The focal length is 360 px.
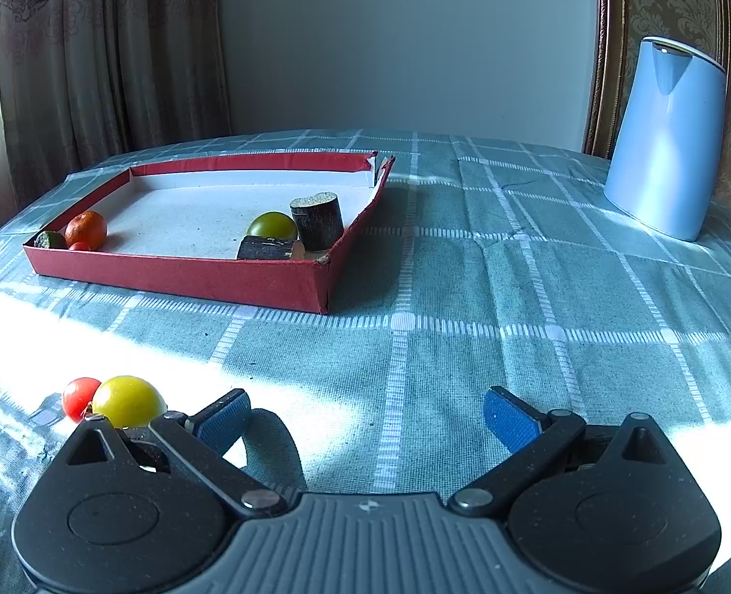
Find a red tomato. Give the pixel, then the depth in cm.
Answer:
(79,398), 12.8 cm

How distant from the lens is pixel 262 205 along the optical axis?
1.031 feet

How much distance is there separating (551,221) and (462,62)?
822 millimetres

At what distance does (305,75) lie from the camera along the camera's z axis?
1029 mm

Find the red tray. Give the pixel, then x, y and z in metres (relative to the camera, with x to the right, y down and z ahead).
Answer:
[178, 276], at (-0.113, -0.013, 0.200)

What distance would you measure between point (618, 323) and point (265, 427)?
211 mm

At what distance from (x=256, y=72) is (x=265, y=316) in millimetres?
1232

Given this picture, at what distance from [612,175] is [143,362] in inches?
20.06

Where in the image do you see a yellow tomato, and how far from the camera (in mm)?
(128, 402), 119 mm

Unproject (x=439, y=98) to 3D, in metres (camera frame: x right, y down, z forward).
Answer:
(0.217, -0.587, 0.944)

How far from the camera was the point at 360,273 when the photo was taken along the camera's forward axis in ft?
0.758

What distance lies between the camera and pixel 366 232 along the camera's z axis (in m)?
0.273

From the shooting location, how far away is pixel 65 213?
278mm

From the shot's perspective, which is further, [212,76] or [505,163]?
[212,76]

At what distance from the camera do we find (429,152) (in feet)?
1.515

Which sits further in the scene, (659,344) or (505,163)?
(505,163)

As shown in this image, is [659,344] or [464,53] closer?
[659,344]

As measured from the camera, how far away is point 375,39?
0.890m

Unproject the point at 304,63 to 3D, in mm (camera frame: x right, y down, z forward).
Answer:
(-201, -769, 1004)

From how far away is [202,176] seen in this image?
0.358 metres

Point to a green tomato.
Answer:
[273,225]
